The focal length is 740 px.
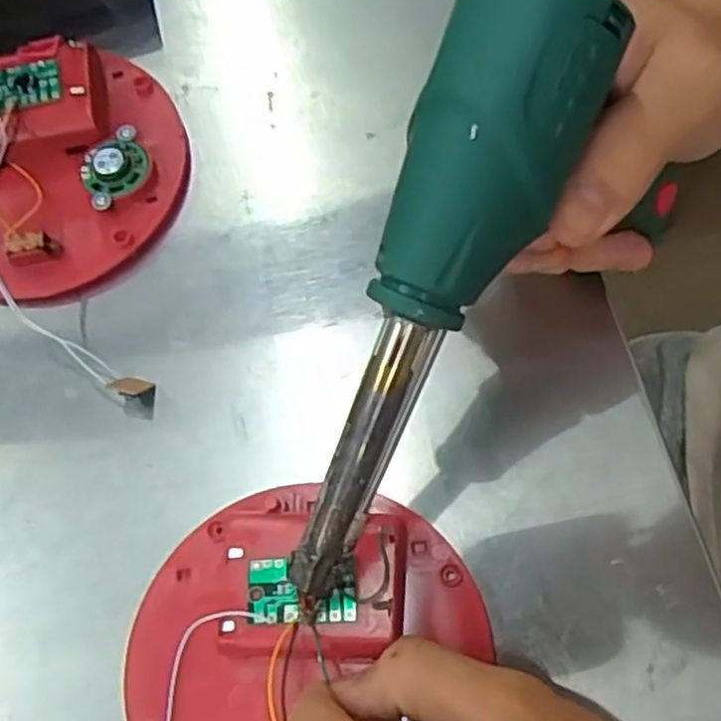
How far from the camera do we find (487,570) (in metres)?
0.53

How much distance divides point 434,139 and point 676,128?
7.0cm

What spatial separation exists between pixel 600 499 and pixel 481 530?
0.296 feet

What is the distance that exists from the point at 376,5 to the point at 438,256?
230 mm

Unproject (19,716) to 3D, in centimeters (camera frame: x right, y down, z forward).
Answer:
(-11.8, 12.4, 25.9)

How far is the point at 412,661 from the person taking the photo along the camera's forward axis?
0.20 meters

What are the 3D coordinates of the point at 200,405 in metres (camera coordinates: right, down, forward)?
(-0.062, 0.018, 0.298)

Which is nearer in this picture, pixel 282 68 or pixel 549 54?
pixel 549 54

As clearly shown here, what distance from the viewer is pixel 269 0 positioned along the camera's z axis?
37.3cm

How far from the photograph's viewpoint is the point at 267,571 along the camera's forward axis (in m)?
0.24

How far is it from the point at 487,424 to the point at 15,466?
200 millimetres

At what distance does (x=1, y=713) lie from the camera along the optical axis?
0.26m

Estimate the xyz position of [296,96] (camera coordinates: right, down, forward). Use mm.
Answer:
(-27, -117, 350)

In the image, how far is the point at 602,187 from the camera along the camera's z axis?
20.0 cm

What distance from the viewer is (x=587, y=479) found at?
52.9 cm

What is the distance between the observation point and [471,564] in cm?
53.2

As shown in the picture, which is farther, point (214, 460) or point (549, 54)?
point (214, 460)

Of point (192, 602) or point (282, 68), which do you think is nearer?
point (192, 602)

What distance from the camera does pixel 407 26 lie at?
1.181ft

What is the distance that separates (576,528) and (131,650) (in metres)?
0.36

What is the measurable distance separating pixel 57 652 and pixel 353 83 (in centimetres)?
26.5

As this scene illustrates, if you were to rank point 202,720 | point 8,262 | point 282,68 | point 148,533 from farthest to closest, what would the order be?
point 282,68 > point 8,262 > point 148,533 > point 202,720

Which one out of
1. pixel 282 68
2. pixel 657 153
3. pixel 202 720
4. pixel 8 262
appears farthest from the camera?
pixel 282 68
